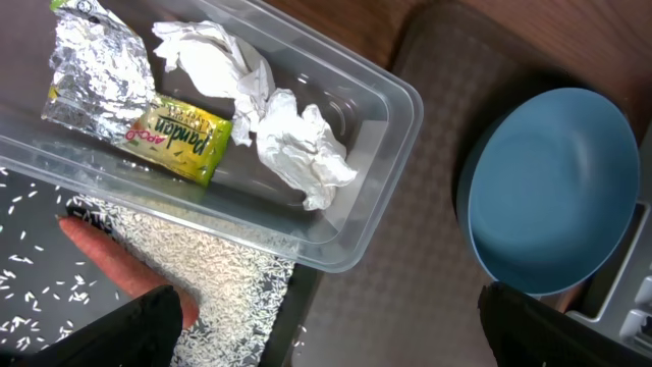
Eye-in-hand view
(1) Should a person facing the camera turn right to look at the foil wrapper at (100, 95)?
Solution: Yes
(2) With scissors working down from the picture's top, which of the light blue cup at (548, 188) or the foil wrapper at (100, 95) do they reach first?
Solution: The foil wrapper
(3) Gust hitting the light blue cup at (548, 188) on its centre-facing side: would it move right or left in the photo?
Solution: Right
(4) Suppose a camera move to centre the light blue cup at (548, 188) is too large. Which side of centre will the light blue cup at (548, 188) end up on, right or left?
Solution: Left
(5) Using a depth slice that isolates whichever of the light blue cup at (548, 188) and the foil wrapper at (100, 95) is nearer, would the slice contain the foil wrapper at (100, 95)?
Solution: Yes
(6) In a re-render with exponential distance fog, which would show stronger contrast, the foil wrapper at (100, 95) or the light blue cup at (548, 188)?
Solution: The foil wrapper
